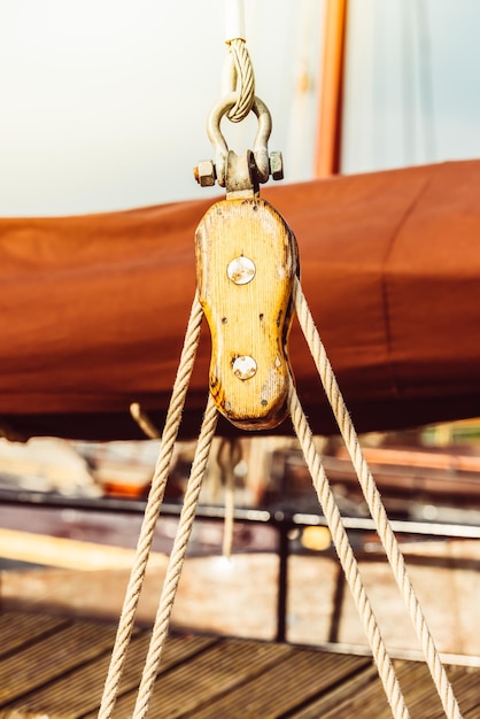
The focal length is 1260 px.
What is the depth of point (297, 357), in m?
2.137
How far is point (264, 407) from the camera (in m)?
1.415
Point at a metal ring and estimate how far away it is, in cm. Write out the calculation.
Pixel: (257, 142)
Edges: (229, 93), (260, 182)
Span in the image = sqrt((260 - 229)^2 + (182 - 93)^2) = 94 px
Physical span: about 10.9 cm
Distance = focal length * physical span / span in the image = 1260 * 10.9 / 94 = 146.1 cm
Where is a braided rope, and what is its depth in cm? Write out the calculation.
Pixel: (347, 557)
Edges: (292, 383), (402, 718)
Span in the image = sqrt((402 - 292)^2 + (718 - 383)^2) = 353 px
Physical span: about 40.3 cm
Distance = focal length * physical span / span in the image = 1260 * 40.3 / 353 = 143.8 cm
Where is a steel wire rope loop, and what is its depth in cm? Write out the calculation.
Pixel: (240, 79)
Edges: (239, 38), (241, 121)
Span in the image = sqrt((241 - 239)^2 + (121 - 38)^2) = 83 px
Physical span: about 9.6 cm
Distance = focal length * physical span / span in the image = 1260 * 9.6 / 83 = 145.7 cm
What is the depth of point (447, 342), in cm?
203.1
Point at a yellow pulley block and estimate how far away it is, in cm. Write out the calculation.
Pixel: (246, 286)
Edges: (227, 102), (253, 428)
Span in the image = sqrt((253 - 227)^2 + (428 - 102)^2) = 327 px
Physical span: about 37.5 cm
Distance = focal length * physical span / span in the image = 1260 * 37.5 / 327 = 144.5 cm
